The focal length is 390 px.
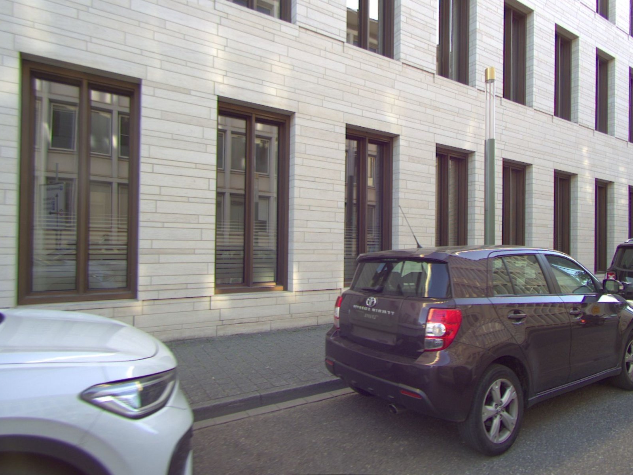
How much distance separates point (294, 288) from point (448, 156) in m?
5.29

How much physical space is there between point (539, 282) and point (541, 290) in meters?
0.08

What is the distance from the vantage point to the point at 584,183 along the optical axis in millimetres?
11833

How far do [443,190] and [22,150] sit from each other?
7.74m

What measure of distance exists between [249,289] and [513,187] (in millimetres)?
8135

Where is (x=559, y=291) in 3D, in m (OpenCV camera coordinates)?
(2.25, 0.48, 3.47)

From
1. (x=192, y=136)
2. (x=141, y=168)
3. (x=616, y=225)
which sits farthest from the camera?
(x=616, y=225)

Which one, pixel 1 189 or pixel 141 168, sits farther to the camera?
pixel 141 168

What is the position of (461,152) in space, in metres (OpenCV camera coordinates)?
(3.59, -1.99, 9.39)

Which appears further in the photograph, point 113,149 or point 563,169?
point 563,169

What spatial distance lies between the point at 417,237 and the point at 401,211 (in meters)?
0.68

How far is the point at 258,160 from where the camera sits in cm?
844

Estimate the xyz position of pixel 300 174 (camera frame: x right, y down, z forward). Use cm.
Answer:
(-28, -106, 691)

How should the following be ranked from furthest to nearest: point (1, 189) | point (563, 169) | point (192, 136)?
point (563, 169)
point (192, 136)
point (1, 189)

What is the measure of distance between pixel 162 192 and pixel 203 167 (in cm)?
70

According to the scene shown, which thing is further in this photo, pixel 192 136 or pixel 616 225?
pixel 616 225

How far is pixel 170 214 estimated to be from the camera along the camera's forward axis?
5.87 m

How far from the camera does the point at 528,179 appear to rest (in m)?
10.4

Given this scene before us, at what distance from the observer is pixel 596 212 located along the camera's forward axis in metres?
13.0

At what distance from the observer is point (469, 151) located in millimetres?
9281

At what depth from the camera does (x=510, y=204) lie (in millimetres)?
10742

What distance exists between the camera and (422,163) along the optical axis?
8378 millimetres

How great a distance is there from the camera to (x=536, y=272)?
349cm
